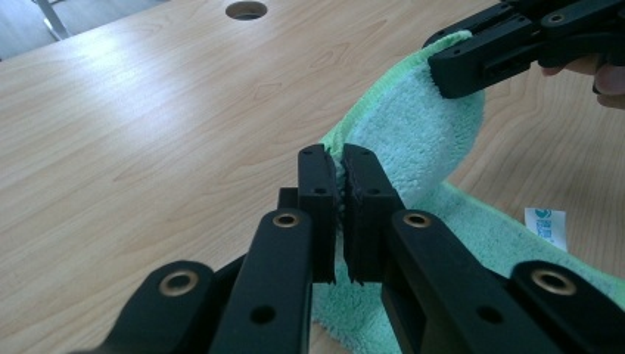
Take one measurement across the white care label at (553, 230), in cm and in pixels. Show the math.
Actual span ~ 2.2 cm
Opposite edges: (532, 230), (565, 230)
Apparent span = 565 - 532 = 33 px
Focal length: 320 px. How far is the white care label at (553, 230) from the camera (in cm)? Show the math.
Distance from the camera = focal length * actual span / apparent span = 320 * 2.2 / 33 = 21.3 cm
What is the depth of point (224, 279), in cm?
6.7
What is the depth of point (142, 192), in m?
0.216
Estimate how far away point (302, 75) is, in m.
0.301
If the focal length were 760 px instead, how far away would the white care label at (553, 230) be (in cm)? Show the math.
Distance from the camera = focal length * actual span / apparent span = 760 * 2.2 / 33 = 50.7 cm
